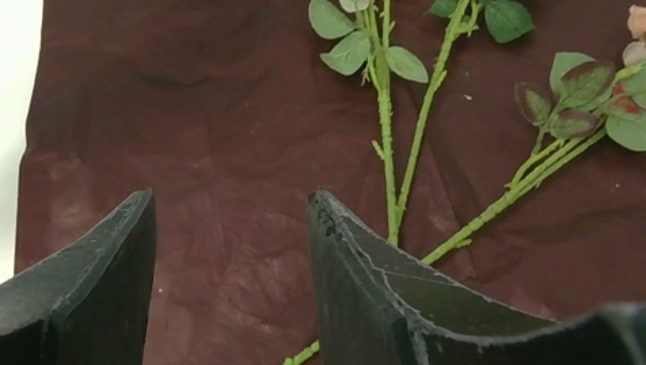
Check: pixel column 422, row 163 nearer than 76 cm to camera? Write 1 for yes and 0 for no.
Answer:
1
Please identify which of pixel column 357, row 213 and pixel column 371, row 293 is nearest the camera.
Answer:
pixel column 371, row 293
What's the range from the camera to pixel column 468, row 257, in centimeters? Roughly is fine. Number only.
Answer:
36
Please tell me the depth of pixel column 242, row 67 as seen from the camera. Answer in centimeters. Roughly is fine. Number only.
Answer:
43
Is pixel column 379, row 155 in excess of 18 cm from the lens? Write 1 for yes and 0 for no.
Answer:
1
